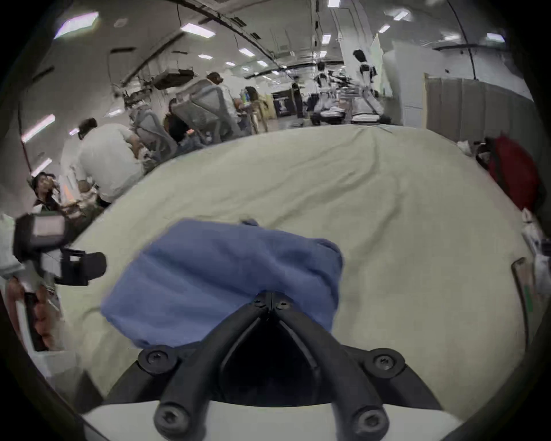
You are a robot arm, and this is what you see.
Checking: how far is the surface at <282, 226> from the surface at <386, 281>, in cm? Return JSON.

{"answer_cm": 14.4}

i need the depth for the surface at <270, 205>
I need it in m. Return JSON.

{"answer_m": 0.263}

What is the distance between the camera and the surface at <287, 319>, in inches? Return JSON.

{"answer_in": 2.9}

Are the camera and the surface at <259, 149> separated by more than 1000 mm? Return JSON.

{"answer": false}

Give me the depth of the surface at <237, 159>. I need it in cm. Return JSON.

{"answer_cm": 53.2}

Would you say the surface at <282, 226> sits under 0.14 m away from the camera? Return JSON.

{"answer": false}

